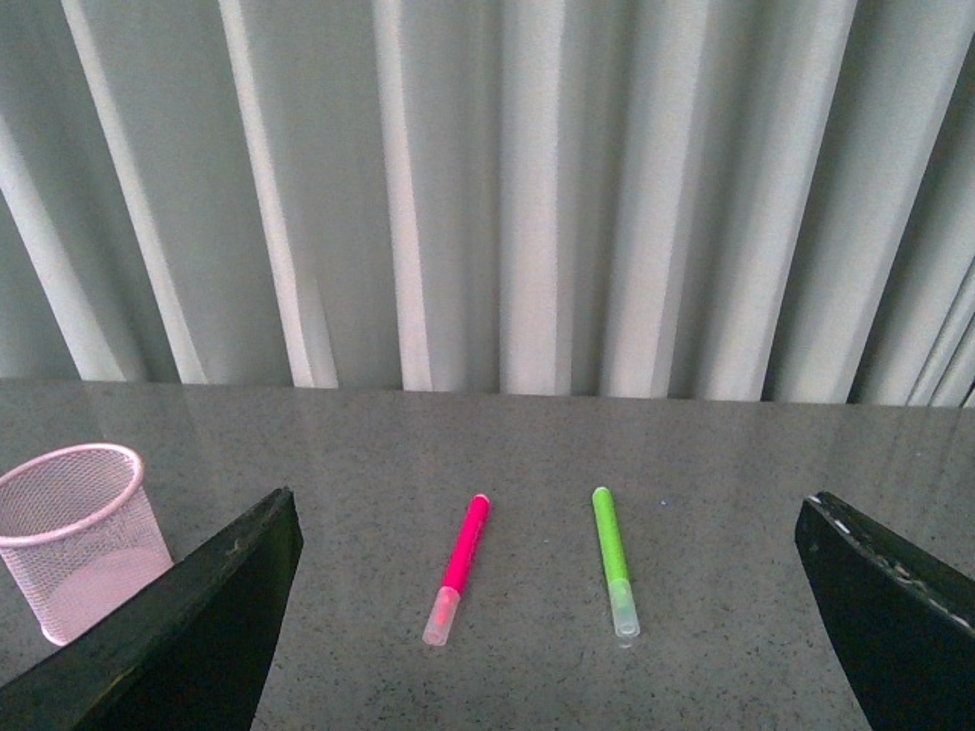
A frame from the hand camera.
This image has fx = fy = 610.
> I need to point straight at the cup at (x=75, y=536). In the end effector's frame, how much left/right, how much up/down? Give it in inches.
9.2 left and 6.8 down
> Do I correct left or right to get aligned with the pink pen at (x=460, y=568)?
left
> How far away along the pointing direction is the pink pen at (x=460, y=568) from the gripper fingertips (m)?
0.224
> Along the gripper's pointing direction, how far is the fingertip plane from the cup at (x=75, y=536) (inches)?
6.4
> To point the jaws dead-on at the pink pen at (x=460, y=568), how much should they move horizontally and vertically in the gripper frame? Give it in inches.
1.1 left and 10.4 down
